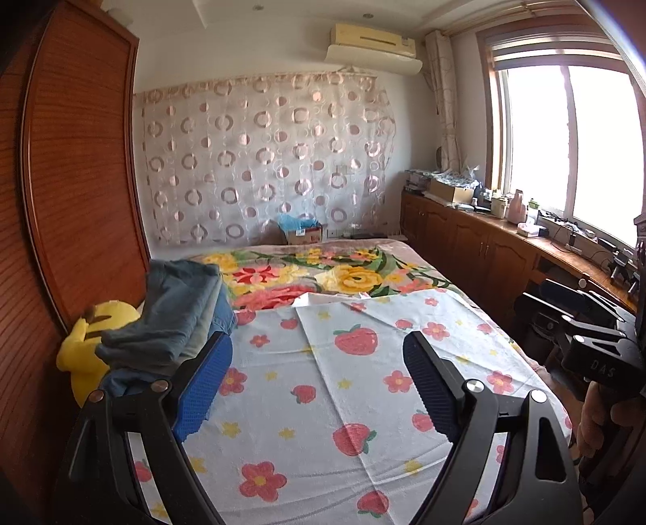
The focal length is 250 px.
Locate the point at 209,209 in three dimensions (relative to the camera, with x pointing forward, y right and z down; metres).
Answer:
(1.967, -0.926, -0.541)

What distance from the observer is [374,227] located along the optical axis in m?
2.31

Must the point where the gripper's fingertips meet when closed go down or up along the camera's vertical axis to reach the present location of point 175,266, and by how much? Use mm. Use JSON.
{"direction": "up", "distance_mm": 46}

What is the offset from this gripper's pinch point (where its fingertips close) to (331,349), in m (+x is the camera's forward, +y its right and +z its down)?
(0.278, 0.024, 0.096)

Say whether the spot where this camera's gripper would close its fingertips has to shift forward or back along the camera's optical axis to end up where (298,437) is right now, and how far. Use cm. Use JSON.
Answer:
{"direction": "forward", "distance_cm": 13.0}

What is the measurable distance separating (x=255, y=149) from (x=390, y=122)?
1233 mm

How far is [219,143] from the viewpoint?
1746mm

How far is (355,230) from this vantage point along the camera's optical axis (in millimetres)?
2269

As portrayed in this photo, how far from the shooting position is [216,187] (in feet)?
6.24

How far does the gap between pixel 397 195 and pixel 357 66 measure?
1311mm

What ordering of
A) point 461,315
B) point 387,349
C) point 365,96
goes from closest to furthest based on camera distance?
1. point 387,349
2. point 461,315
3. point 365,96

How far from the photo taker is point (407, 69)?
1.60 metres

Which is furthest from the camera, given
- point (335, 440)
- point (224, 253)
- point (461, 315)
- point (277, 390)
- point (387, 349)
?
point (224, 253)

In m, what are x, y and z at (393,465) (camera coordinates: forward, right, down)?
(0.216, 0.089, 0.225)

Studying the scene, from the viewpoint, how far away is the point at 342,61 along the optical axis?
61.42 inches

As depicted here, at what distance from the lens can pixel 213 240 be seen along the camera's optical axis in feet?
6.84

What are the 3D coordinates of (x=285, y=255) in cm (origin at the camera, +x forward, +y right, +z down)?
(143.9, -18.3, -9.7)

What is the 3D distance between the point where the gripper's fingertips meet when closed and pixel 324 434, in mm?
215

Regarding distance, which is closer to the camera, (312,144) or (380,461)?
(380,461)

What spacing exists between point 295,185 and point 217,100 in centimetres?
103.5

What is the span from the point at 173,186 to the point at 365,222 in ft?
5.80

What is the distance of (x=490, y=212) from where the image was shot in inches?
59.70

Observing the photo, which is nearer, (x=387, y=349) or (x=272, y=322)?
(x=387, y=349)

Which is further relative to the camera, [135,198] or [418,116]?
[418,116]

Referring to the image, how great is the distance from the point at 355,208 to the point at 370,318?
186.7 centimetres

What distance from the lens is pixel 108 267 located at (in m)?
0.78

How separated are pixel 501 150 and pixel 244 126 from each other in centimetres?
211.5
